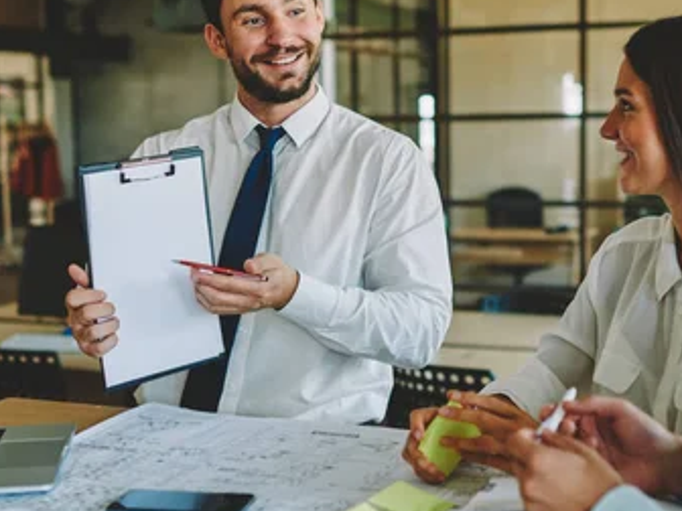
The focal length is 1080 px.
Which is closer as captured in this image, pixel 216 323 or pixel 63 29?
pixel 216 323

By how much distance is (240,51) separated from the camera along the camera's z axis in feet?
8.58

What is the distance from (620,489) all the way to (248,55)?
1.61 m

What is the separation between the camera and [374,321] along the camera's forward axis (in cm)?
240

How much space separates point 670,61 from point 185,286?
3.53ft

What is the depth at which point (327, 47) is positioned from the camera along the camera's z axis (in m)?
8.27

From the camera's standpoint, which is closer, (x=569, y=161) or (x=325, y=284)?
(x=325, y=284)

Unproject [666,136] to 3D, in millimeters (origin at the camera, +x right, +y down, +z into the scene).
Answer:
(597, -218, 1951)

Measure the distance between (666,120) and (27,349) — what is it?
334 cm

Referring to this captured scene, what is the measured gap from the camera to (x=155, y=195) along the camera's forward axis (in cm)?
220

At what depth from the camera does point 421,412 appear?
1.91 m

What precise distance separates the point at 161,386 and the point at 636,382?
1.14 m

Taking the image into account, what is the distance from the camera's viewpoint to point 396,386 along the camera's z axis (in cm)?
413

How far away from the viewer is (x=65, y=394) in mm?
4670

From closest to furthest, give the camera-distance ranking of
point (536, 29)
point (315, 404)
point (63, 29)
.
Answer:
point (315, 404)
point (536, 29)
point (63, 29)

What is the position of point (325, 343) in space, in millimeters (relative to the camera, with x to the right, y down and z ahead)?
(-35, 206, 2508)

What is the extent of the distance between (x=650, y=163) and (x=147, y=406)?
1216 mm

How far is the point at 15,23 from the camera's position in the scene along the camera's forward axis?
564 inches

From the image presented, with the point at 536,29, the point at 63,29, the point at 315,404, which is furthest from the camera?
the point at 63,29

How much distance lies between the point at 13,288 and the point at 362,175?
10615 millimetres

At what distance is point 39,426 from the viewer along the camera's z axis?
2.21 metres

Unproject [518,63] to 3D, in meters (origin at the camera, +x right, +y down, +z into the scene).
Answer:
(1.60, -1.73, 9.68)

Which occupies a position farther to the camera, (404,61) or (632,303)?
(404,61)
